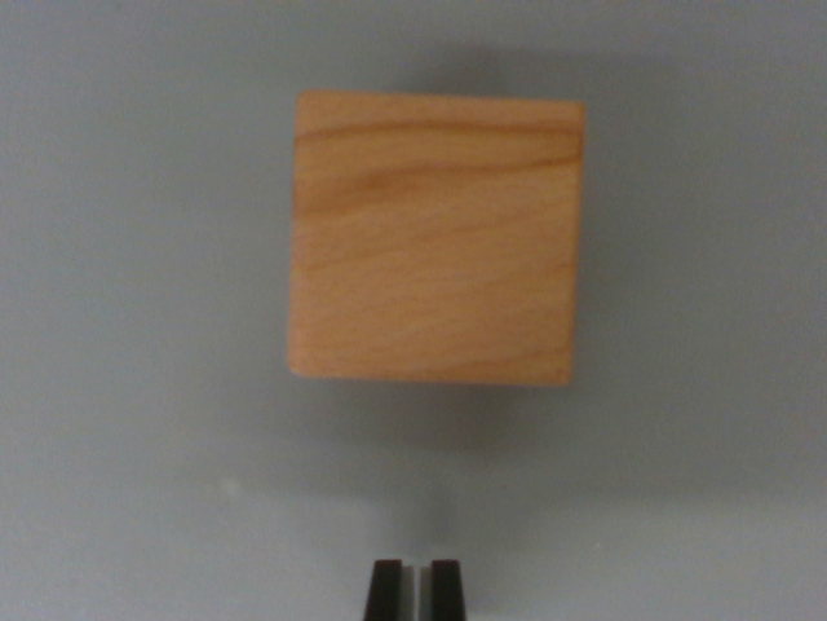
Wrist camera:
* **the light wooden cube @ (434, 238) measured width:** 4.4 cm
